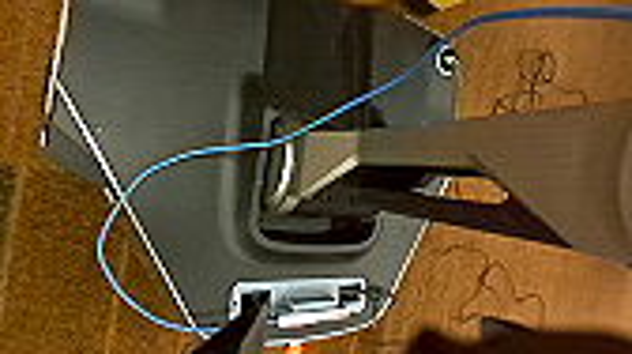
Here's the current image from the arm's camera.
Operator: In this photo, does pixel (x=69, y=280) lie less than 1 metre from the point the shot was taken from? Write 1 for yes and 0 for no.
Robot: 1
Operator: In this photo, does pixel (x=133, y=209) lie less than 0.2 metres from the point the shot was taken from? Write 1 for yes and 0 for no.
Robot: 0
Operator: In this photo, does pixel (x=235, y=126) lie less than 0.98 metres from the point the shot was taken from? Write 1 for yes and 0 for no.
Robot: 1
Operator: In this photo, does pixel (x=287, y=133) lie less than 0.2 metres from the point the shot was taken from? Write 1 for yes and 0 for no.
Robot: 0
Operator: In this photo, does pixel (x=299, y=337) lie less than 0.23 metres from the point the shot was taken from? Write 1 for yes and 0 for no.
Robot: 0
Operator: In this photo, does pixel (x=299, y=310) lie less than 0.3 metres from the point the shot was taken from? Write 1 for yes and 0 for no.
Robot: 0
